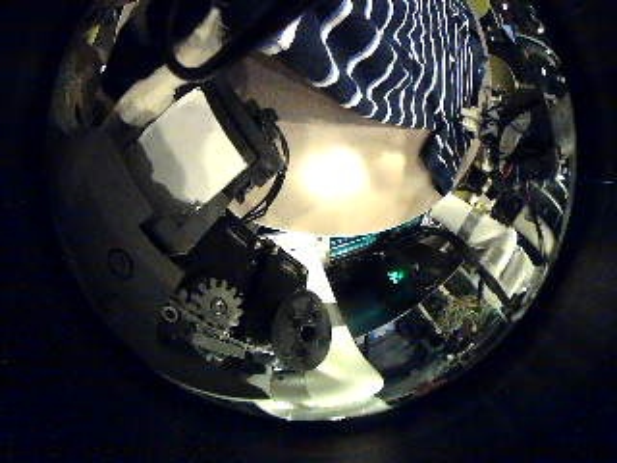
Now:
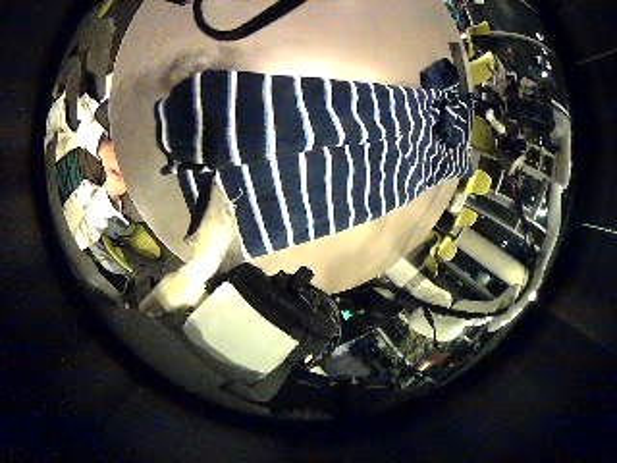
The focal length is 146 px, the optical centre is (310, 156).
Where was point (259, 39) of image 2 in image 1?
out of view
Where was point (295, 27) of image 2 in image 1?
out of view
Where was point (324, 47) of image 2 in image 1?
out of view
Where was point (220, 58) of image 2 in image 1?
out of view
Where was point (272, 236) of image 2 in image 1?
moved
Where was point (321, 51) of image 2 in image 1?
out of view
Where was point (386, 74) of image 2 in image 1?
out of view
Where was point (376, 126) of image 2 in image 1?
out of view
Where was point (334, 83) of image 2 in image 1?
out of view
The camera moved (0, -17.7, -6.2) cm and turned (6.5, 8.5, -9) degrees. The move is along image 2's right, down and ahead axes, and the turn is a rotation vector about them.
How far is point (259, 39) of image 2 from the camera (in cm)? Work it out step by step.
Same point in image 1: out of view, so can't triangulate
Estimated depth ~ 10.8 cm
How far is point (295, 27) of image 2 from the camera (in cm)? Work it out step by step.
Same point in image 1: out of view, so can't triangulate
Estimated depth ~ 11.5 cm
